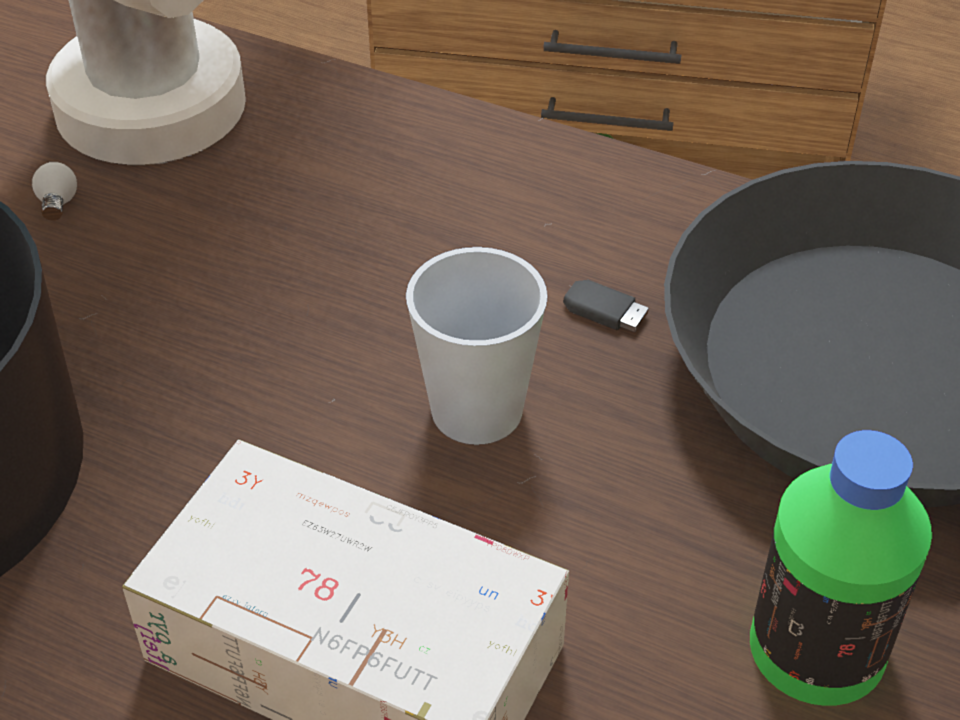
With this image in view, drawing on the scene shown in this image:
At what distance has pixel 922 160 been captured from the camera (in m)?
1.969

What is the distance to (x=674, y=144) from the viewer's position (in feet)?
6.469

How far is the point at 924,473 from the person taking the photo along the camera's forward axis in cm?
74.8

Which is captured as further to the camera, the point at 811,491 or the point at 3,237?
the point at 3,237

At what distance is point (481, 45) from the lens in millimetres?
1777

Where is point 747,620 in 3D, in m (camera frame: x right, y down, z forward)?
(0.124, 0.121, 0.693)

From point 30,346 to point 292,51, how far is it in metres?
0.401

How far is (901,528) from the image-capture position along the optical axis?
594 millimetres

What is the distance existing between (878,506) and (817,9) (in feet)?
3.924

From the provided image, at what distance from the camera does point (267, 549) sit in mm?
647

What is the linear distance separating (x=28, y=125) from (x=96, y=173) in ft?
0.232

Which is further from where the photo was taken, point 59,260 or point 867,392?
point 59,260

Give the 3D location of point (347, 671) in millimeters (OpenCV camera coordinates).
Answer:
(-54, 127, 605)

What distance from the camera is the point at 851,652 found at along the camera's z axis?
630 mm

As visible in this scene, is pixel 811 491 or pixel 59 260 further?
pixel 59 260

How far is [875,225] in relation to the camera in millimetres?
861

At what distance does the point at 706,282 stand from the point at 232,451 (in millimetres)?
288
